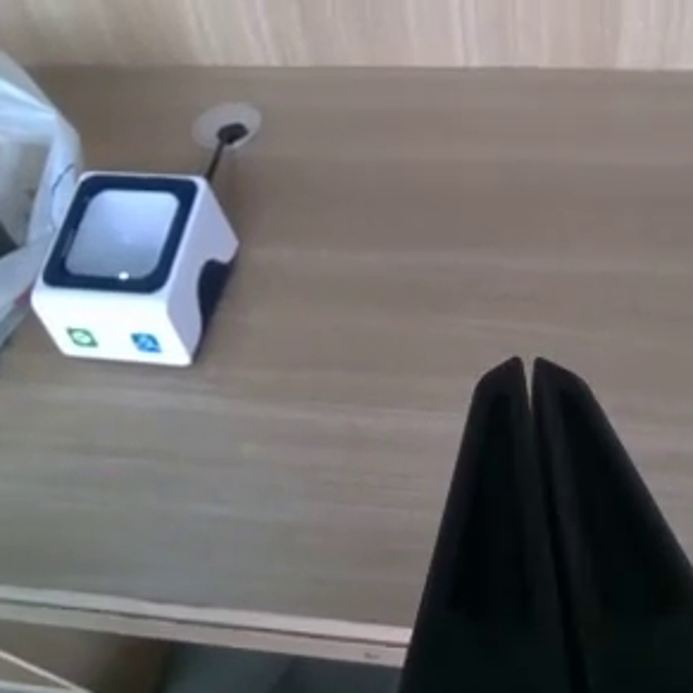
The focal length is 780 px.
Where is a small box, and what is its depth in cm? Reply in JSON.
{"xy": [146, 246], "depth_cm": 47.8}
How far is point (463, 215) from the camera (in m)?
0.551
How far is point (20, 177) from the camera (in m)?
0.561
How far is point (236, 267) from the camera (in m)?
0.537
